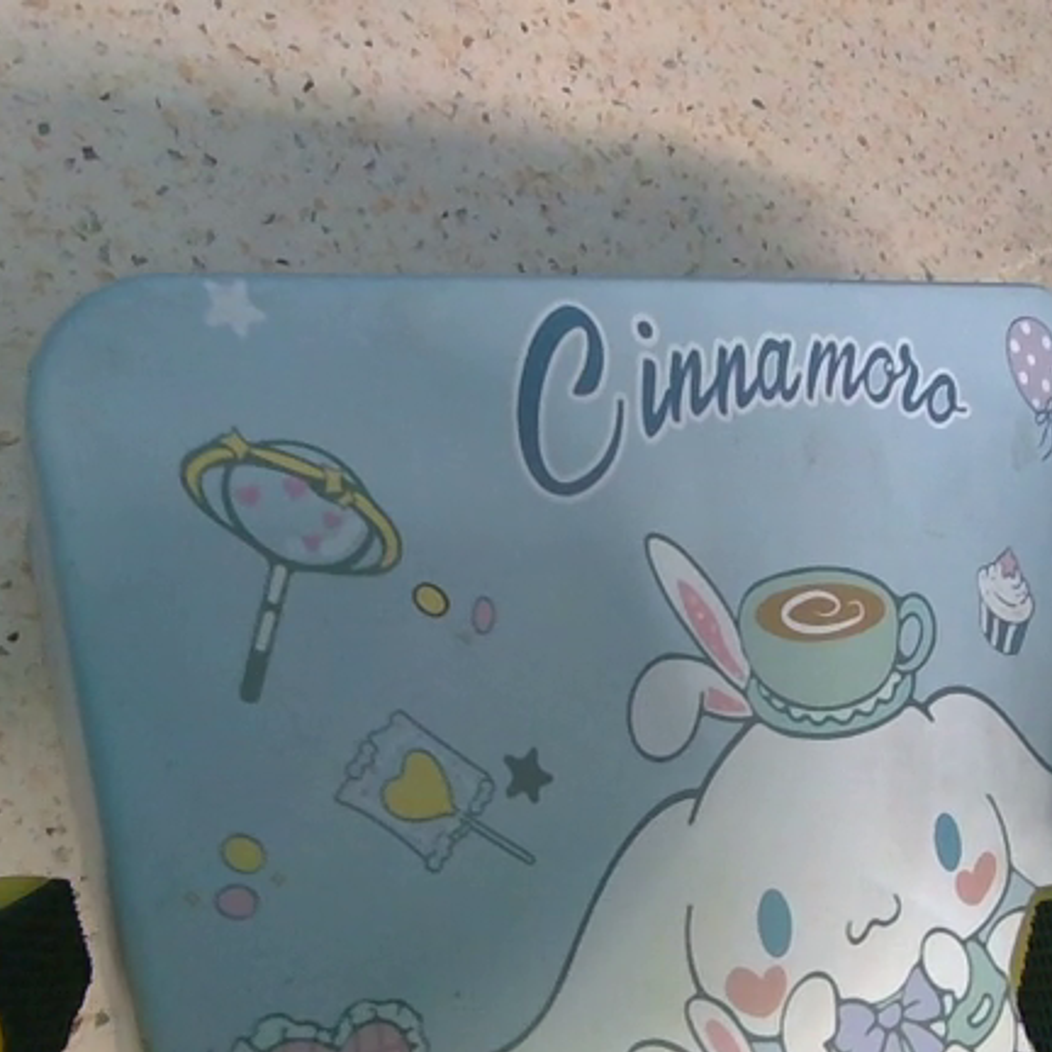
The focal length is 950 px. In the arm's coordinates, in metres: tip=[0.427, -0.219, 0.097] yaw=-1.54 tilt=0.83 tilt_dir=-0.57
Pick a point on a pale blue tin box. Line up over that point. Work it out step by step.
Pale blue tin box: at (478, 561)
Going straight down, the gripper lands at: (512, 923)
Error right in the image ≈ -0.005 m
Error up in the image ≈ 0.037 m
Image right, in the arm's axes = (cos(yaw), sin(yaw)) = (cos(-1.54), sin(-1.54)) = (0.031, -1.000)
Image up, in the arm's axes = (-sin(yaw), cos(yaw)) = (1.000, 0.031)
Move = error right × image right + error up × image up = -0.005 × (0.031, -1.000) + 0.037 × (1.000, 0.031) = (0.037, 0.006) m
New position = tip + move = (0.427, -0.219) + (0.037, 0.006) = (0.464, -0.213) m
Distance to move = √(0.037² + 0.006²) = 0.037 m
Already lined up (within 0.02 m)? 0.037 ≥ 0.02, so no
